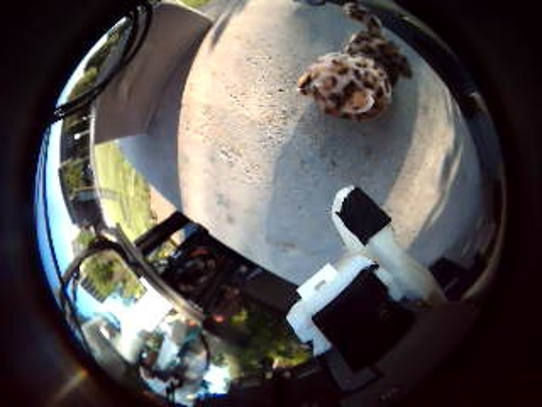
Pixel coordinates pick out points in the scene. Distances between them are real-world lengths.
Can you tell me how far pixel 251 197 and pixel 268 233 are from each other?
8.0cm

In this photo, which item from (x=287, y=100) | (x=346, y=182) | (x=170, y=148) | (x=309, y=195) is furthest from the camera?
(x=170, y=148)

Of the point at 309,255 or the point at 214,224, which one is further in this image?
the point at 214,224

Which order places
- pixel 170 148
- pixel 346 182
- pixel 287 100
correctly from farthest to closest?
pixel 170 148 → pixel 346 182 → pixel 287 100

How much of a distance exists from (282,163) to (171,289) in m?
0.44

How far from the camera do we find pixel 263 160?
0.19 m

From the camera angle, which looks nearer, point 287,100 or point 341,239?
point 287,100

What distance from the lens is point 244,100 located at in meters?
0.16

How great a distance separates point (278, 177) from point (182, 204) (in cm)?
28.1

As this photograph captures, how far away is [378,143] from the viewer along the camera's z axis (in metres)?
0.13

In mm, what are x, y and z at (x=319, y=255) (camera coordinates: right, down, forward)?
(98, 110, 238)

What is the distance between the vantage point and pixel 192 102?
0.17 metres

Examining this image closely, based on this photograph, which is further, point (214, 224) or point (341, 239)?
point (214, 224)

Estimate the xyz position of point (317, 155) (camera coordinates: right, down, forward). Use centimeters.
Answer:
(6.3, -6.1, 16.3)

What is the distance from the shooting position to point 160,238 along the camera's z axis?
1.060 ft

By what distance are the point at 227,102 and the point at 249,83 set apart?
0.144 ft

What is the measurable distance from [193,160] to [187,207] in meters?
0.14

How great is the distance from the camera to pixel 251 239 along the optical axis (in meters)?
0.28

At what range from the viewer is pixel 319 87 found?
84mm

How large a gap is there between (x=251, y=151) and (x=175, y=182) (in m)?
0.23

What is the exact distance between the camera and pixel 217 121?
18.0 cm

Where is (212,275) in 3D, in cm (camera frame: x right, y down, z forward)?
(-16.8, 21.9, 32.4)

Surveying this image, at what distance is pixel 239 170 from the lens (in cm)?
20.8
